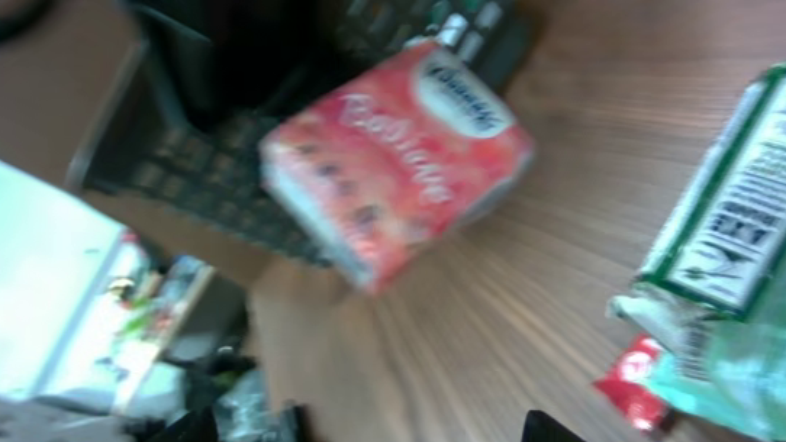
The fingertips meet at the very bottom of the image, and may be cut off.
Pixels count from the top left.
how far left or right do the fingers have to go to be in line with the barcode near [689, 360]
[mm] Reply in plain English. To be in line with the barcode near [689, 360], the fingertips should slide 120 mm to the right.
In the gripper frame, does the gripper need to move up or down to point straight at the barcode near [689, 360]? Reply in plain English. For pointing at the barcode near [689, 360], the required vertical shift in the end effector's frame is down.
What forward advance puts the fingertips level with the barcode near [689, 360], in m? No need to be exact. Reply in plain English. Only counting the approach direction, the barcode near [689, 360] is forward of the fingertip plane by 0.07 m.
